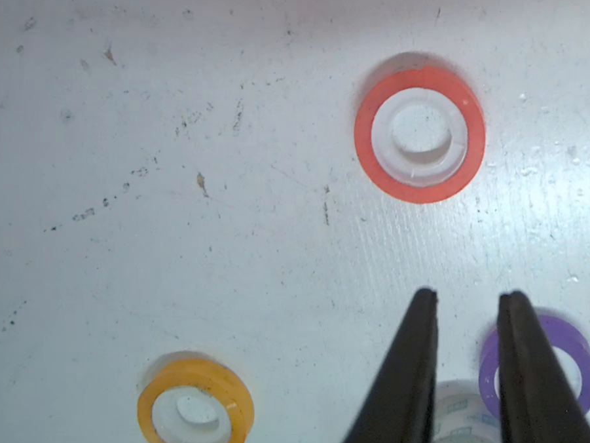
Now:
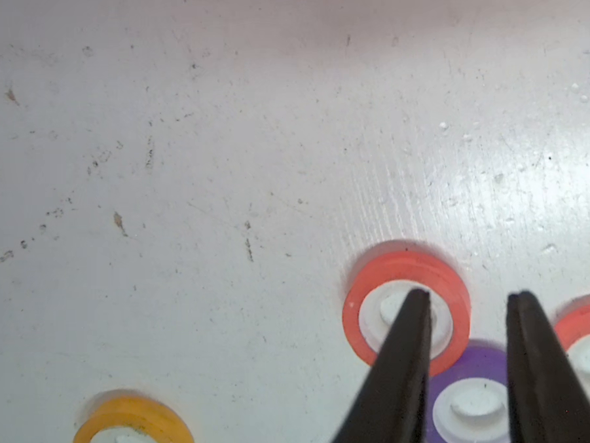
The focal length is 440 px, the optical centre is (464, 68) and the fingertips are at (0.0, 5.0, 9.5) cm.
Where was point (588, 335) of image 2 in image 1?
out of view
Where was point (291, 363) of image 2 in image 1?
[357, 328]
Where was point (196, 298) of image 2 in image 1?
[270, 260]
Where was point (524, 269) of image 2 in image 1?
[589, 239]
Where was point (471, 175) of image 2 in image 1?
[545, 146]
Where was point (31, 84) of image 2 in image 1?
[129, 44]
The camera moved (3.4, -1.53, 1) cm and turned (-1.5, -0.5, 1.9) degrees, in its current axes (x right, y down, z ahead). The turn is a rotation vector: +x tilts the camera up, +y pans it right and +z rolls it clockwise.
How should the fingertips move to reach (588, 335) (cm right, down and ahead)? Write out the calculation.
In image 1: out of view, so can't triangulate
Depth ≈ 18.2 cm
Right of the camera ≈ 5.1 cm
Down from the camera ≈ 10.4 cm
From the fingertips = (right, down, depth) - fingertips = (5.1, 10.4, 18.2) - (0.0, 5.0, 9.5) = (5.1, 5.4, 8.7) cm
If I closed now, would that point be between the fingertips? no
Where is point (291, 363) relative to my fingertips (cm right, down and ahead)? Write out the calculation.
In image 1: (357, 328)
Lens distortion: small
Without the rotation = (357, 328) rotated by (1.5, 0.5, -1.9) degrees = (371, 315)
Shift in x = 371 - 291 = 80 px
Pixels from centre = 371 - 464 = -93 px
Depth = (focal length * move right - pixels from centre * move ahead) / shift = (440 * 3.4 - (-93) * 1) / 80 = (1496 - (-93)) / 80 = 1589 / 80 = 19.9 cm
Right of the camera ≈ -7.8 cm
Down from the camera ≈ 12.5 cm
From the fingertips = (right, down, depth) - fingertips = (-7.8, 12.5, 19.9) - (0.0, 5.0, 9.5) = (-7.8, 7.5, 10.4) cm
If I closed now, would that point be between the fingertips? no
